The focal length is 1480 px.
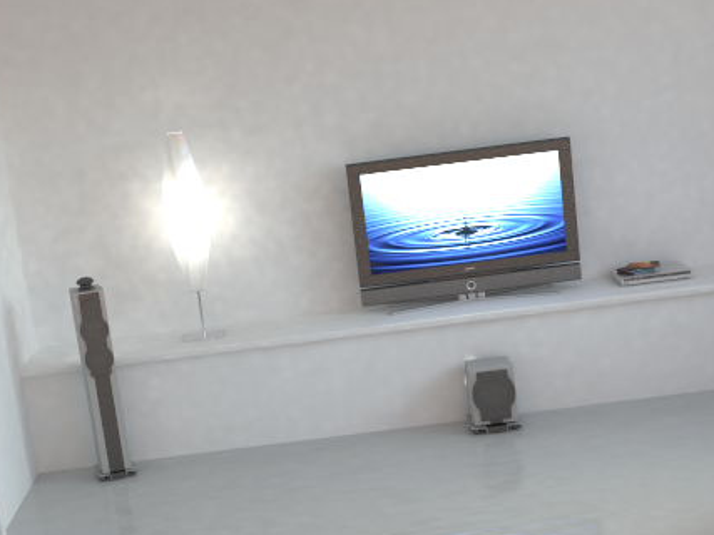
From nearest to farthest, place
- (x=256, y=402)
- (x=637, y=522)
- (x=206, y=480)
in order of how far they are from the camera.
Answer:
1. (x=637, y=522)
2. (x=206, y=480)
3. (x=256, y=402)

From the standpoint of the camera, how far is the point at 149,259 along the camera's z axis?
9.28m

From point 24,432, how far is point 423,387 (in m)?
2.38

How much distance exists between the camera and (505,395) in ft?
28.0

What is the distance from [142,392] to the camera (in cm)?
880

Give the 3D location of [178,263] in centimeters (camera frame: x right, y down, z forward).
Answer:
(-112, -2, 928)

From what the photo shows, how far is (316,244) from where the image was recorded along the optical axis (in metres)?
9.30

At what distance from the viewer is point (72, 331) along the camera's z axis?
933 centimetres

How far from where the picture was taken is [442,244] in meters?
9.08

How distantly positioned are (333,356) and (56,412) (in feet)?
5.55

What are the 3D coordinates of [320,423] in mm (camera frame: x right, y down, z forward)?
(-221, 940, 8870)

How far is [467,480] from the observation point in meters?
7.75

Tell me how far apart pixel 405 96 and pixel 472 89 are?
0.41m

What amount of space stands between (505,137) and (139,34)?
2315 millimetres

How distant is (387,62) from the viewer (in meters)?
9.13

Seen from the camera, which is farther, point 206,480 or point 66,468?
point 66,468

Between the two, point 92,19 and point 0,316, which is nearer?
point 0,316

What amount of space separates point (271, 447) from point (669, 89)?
129 inches

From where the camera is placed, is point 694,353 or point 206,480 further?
point 694,353

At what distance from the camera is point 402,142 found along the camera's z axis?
9215 millimetres

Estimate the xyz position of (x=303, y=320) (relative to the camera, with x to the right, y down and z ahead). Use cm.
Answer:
(-33, 33, 918)

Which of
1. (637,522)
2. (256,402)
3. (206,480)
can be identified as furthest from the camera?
(256,402)

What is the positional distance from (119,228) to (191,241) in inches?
24.5
